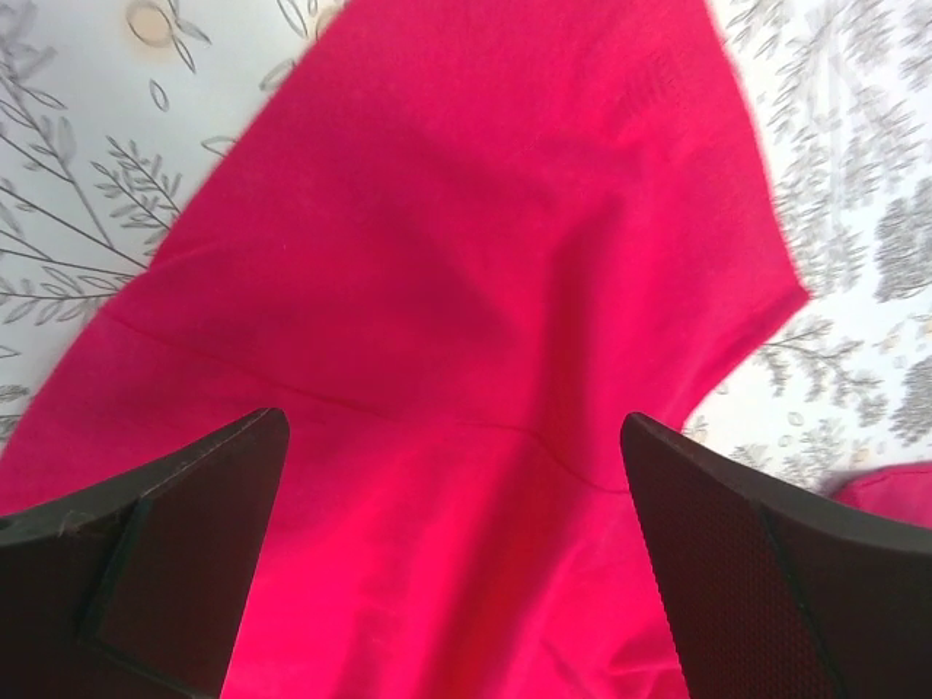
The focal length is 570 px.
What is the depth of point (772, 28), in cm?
17.8
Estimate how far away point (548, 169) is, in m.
0.171
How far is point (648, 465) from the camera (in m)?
0.129
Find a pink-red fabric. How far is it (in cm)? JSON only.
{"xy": [487, 239], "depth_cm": 17.3}
